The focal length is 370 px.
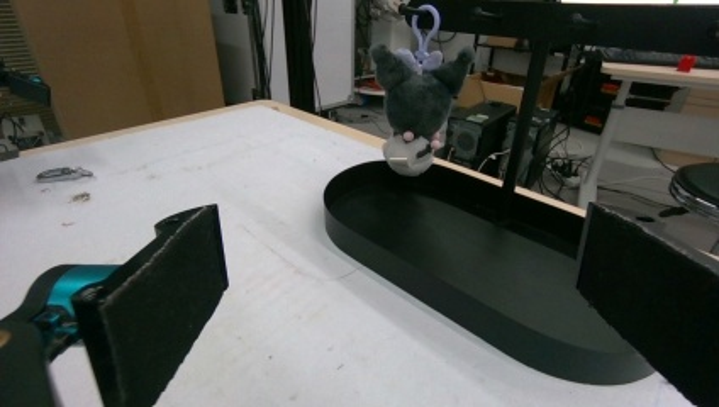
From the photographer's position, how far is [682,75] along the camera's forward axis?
1035 mm

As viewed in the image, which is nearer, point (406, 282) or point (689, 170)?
point (406, 282)

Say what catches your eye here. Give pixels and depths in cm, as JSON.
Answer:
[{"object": "small grey plush toy", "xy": [414, 105], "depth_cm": 33.2}]

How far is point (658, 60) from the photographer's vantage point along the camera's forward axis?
115.6 centimetres

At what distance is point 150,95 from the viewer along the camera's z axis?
184.4 centimetres

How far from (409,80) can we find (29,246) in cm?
37.0

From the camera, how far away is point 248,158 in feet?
1.619

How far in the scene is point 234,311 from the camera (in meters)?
0.263

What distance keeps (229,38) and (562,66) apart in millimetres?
2149

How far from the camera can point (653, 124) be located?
1.463 m

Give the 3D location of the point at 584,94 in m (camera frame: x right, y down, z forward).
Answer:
(1.444, -0.700, 2.354)

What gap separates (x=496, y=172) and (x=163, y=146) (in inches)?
59.09

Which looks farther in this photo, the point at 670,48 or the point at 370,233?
the point at 370,233

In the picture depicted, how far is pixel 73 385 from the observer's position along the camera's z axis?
0.214 m

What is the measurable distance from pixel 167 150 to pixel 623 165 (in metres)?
2.350

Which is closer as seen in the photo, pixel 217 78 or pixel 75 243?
pixel 75 243

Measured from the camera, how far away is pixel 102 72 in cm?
167.8

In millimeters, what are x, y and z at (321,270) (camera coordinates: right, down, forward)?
(-31, 55, 302)
